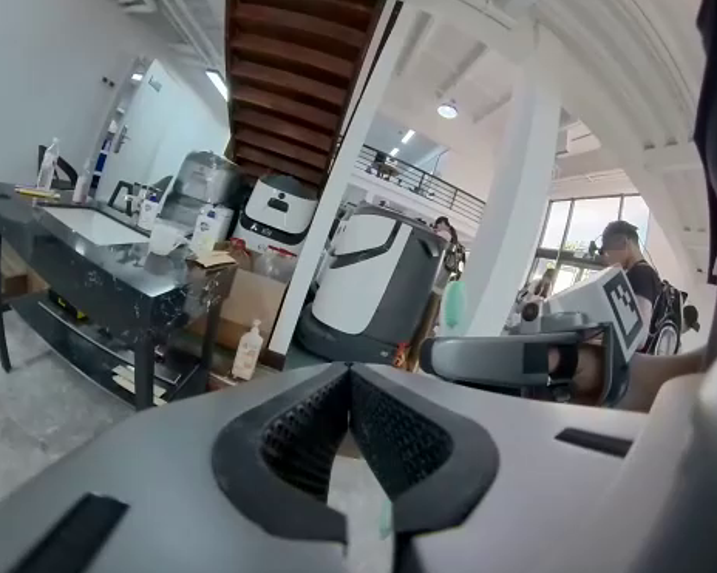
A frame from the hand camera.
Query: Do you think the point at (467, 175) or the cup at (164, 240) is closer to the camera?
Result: The cup at (164, 240).
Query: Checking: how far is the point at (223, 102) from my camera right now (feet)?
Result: 10.4 feet.
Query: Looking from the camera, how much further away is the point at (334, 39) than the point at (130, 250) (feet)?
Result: 2.2 feet.
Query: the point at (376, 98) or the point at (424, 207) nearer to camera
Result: The point at (376, 98).
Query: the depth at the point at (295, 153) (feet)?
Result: 7.6 feet.
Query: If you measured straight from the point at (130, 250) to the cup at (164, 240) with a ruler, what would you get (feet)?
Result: 0.3 feet.
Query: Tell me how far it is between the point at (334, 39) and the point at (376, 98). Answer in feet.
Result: 3.2 feet.
